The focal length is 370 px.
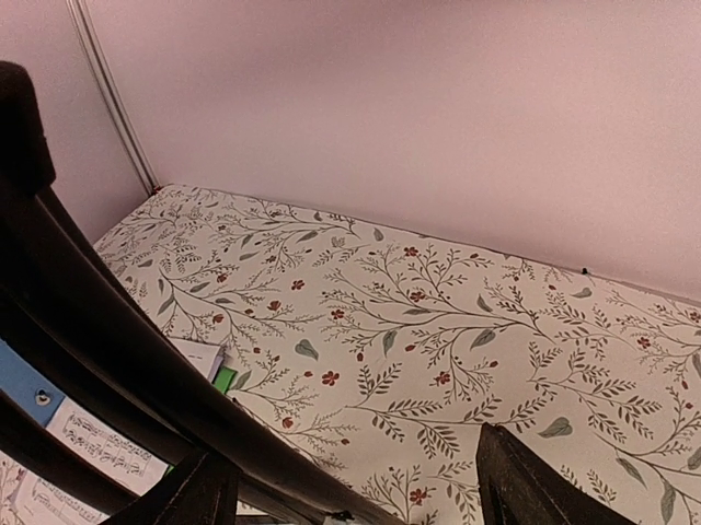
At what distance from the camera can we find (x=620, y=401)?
0.865ft

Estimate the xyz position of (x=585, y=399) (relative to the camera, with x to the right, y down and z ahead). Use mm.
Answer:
(211, 126, 276)

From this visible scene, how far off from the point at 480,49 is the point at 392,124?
140 mm

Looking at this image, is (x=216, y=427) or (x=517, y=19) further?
(x=517, y=19)

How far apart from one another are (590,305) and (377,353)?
240mm

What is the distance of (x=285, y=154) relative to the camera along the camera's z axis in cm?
53.6

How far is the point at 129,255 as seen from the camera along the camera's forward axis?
22.93 inches

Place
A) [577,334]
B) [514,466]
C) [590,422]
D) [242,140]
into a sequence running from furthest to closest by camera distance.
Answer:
[242,140]
[577,334]
[590,422]
[514,466]

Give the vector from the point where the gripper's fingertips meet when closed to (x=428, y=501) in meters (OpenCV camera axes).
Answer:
(0.058, 0.136, 0.153)

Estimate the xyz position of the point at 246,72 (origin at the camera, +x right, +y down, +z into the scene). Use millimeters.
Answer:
(-147, -263, 463)

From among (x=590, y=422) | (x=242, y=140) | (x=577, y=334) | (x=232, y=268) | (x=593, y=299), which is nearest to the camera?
(x=590, y=422)

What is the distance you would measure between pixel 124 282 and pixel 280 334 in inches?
12.47

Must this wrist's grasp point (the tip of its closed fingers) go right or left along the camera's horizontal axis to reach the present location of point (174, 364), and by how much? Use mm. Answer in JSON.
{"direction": "left", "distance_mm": 37}

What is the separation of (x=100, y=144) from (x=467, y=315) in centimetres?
80.4

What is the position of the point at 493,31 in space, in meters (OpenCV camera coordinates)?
(0.131, -0.214, 0.285)

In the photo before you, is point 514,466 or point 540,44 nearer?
point 514,466

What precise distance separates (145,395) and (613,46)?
38.4cm

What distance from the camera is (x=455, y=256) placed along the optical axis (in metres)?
0.444

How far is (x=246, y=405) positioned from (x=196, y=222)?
38.6 centimetres

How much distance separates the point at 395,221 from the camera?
514mm

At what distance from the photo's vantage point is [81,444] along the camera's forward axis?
0.313 meters

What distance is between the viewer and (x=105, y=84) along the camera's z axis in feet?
2.030

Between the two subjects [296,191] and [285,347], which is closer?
[285,347]

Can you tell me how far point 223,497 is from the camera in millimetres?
83

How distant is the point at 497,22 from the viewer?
0.277 meters

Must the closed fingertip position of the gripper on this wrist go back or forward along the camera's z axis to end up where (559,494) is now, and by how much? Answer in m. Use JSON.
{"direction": "back", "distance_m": 0.037}

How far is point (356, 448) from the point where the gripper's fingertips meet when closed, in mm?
227
